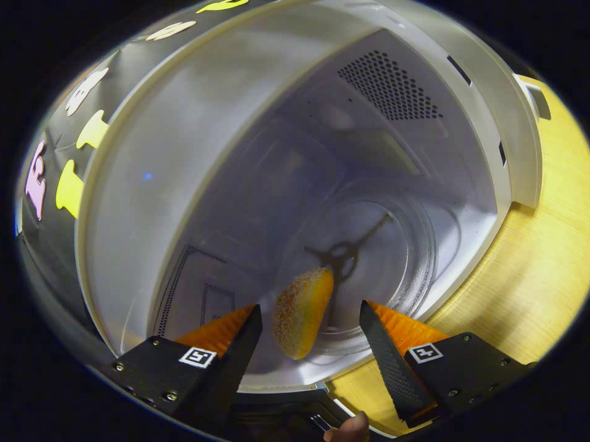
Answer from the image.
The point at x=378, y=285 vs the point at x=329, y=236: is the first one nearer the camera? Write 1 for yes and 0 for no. 1
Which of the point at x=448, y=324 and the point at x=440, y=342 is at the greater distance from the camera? the point at x=448, y=324
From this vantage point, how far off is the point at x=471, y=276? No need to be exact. 0.12 m
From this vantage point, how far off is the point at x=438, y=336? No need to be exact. 0.07 m
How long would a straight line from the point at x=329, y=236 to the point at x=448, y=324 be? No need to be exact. 0.20 m
